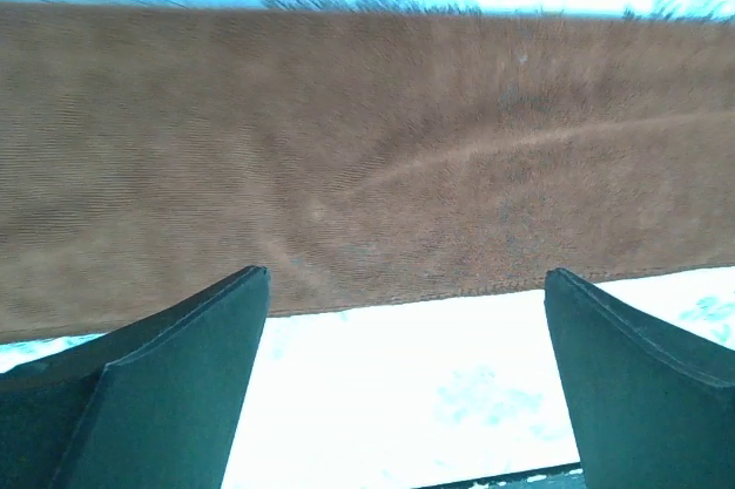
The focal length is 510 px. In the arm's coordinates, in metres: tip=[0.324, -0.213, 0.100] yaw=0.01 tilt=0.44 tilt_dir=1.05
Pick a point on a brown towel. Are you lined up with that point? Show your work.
Brown towel: pixel (420, 157)
Going straight down, the gripper lands at: (360, 159)
Offset right in the picture ≈ 0.028 m
Offset up in the picture ≈ -0.001 m
Picture right, in the arm's axes = (cos(yaw), sin(yaw)) = (cos(0.01), sin(0.01)) = (1.000, 0.010)
Picture up, in the arm's axes = (-sin(yaw), cos(yaw)) = (-0.010, 1.000)
Move = offset right × picture right + offset up × picture up = 0.028 × (1.000, 0.010) + (-0.001) × (-0.010, 1.000) = (0.028, -0.001) m
New position = tip + move = (0.324, -0.213) + (0.028, -0.001) = (0.352, -0.214) m
Length of the move = √(0.028² + (-0.001)²) = 0.028 m
Lined up (within 0.02 m)? 0.028 ≥ 0.02, so no
